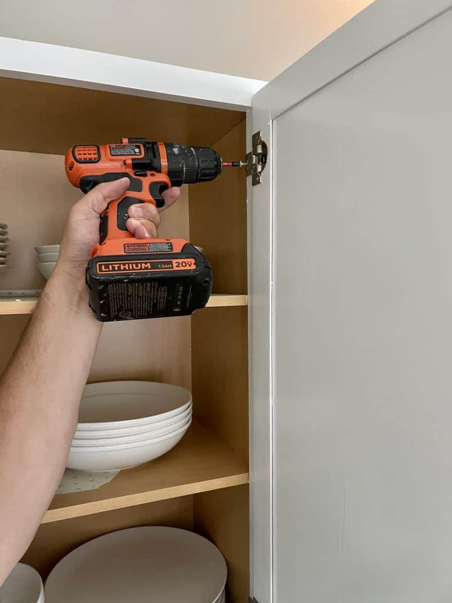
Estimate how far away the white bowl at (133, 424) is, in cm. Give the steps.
Endpoints: (74, 436), (192, 413)
Real size ≈ 21.4 cm
Size in pixels = √((192 − 74)² + (436 − 413)²) = 120 px
Focal length ≈ 480 px
Distance from the camera = focal length × real size / size in pixels = 480 × 21.4 / 120 = 85.6 cm
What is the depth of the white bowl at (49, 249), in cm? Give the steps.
Endpoints: (35, 249), (59, 249)
Real size ≈ 4.7 cm
Size in pixels = 59 − 35 = 24 px
Distance from the camera = focal length × real size / size in pixels = 480 × 4.7 / 24 = 94.0 cm
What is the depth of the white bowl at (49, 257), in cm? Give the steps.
Endpoints: (36, 256), (58, 256)
Real size ≈ 4.3 cm
Size in pixels = 58 − 36 = 22 px
Distance from the camera = focal length × real size / size in pixels = 480 × 4.3 / 22 = 93.8 cm
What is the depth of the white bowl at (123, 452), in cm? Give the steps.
Endpoints: (67, 463), (183, 437)
Real size ≈ 21.4 cm
Size in pixels = √((183 − 67)² + (463 − 437)²) = 119 px
Distance from the camera = focal length × real size / size in pixels = 480 × 21.4 / 119 = 86.3 cm
